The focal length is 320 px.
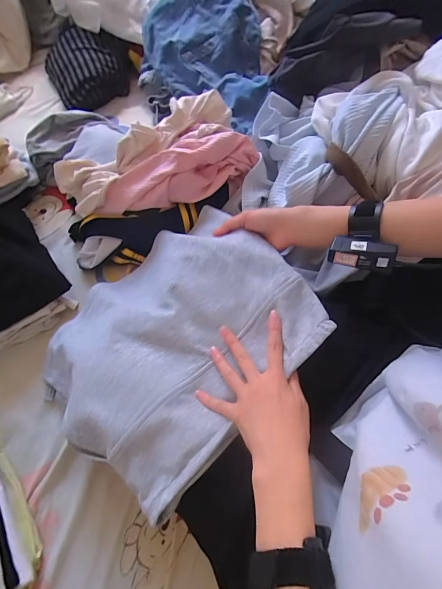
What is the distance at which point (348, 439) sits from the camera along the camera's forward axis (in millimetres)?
338

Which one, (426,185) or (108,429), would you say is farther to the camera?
(426,185)

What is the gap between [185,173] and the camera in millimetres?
523

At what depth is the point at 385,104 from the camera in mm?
501

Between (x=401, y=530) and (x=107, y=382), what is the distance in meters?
0.315

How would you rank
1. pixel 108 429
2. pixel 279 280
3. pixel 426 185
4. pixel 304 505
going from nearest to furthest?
1. pixel 304 505
2. pixel 108 429
3. pixel 279 280
4. pixel 426 185

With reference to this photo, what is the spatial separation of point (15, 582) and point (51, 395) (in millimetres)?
209

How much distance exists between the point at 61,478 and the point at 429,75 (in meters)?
0.839

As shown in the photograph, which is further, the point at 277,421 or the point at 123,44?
the point at 123,44

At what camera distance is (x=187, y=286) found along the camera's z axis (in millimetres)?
446

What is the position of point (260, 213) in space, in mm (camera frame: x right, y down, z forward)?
(55, -112, 445)

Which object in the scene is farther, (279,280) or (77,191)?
(77,191)

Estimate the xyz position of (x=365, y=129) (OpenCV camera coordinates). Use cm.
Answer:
(21.8, -24.9, 48.4)

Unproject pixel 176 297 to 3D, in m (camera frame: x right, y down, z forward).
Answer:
(-0.061, 0.005, 0.443)

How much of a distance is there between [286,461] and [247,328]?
164mm

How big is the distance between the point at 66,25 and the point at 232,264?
0.827 meters

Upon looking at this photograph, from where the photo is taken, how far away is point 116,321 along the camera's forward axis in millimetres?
438

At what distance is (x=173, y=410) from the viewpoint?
0.367 m

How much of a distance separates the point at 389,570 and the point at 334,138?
0.516 meters

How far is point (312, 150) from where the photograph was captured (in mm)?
516

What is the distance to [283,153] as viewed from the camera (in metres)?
0.562

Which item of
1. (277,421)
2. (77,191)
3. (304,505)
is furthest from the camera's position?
(77,191)

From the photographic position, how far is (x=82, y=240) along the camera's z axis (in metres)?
0.602
